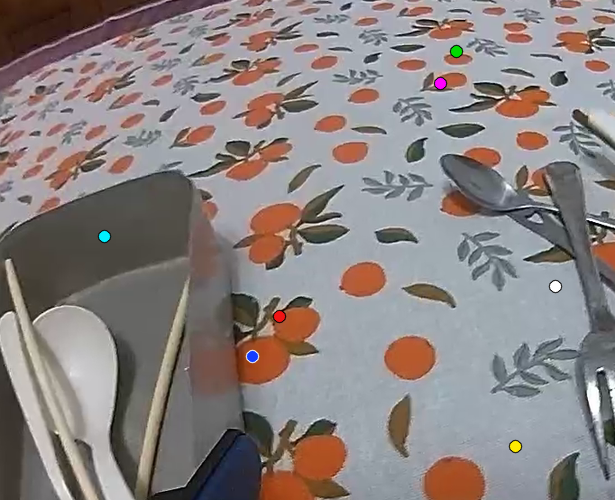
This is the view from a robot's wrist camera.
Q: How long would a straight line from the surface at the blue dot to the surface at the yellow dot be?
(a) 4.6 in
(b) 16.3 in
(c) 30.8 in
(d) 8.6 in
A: a
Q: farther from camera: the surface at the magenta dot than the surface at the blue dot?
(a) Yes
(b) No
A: a
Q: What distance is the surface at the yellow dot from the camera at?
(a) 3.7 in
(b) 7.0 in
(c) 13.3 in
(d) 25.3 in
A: b
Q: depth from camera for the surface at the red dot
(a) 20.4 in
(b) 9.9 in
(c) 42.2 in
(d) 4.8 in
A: b
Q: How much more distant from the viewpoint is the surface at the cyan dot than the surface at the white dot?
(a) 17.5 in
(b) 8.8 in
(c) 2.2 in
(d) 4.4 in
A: c
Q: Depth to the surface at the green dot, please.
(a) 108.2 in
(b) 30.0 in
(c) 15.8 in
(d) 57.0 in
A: c
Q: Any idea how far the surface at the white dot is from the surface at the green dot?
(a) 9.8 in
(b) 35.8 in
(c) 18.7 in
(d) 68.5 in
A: a
